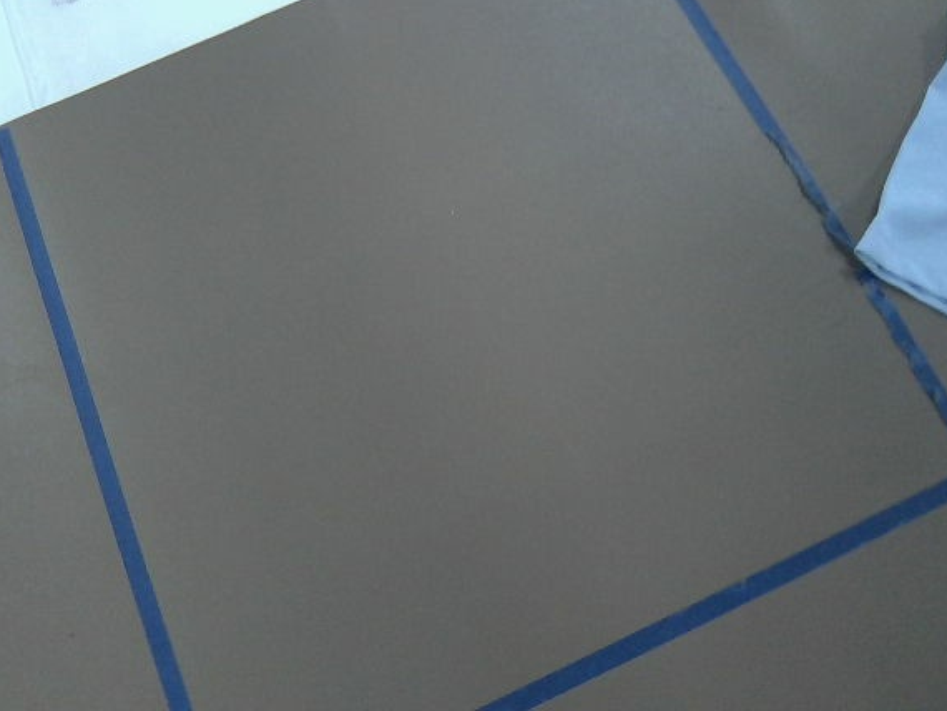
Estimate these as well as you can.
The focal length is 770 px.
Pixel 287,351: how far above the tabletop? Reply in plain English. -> Its height is 0 millimetres.
